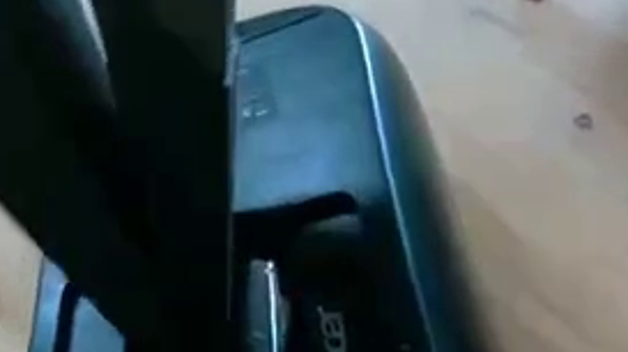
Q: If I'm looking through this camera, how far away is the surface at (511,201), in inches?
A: That's 5.1in.
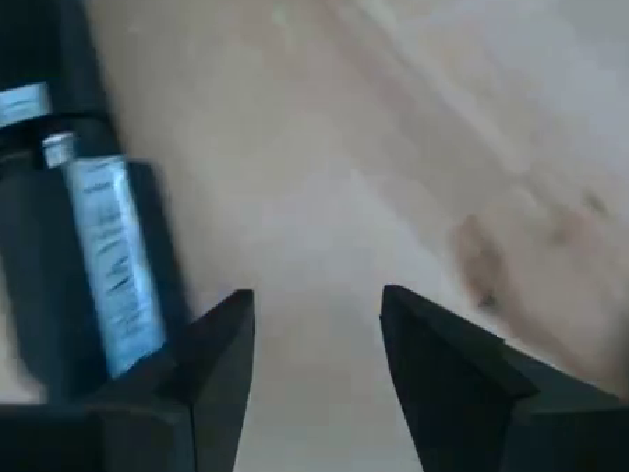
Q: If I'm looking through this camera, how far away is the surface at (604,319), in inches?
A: That's 5.5in.
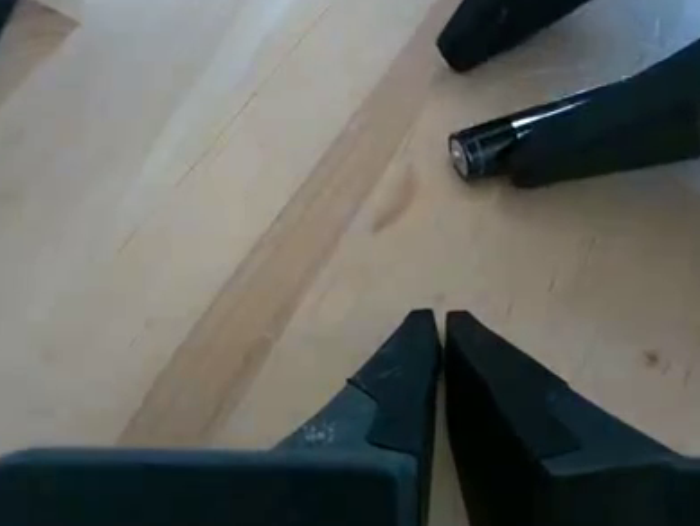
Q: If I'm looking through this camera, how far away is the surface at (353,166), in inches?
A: That's 4.7in.
